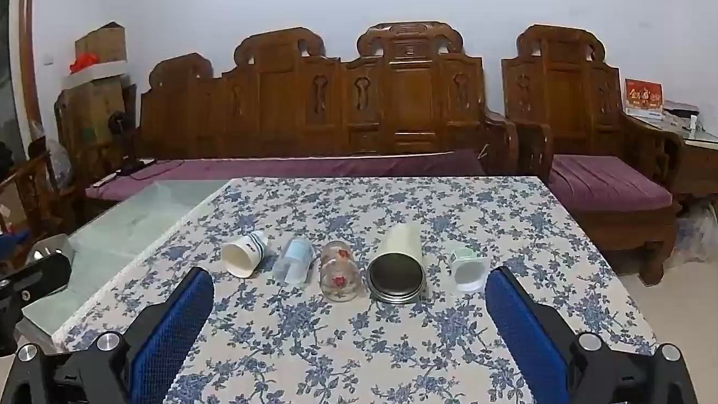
**Question:** Ignore everything else; how wide is the paper cup located at (x=242, y=256) (centimetres)? A rough figure will do.
**Answer:** Probably around 6 cm.

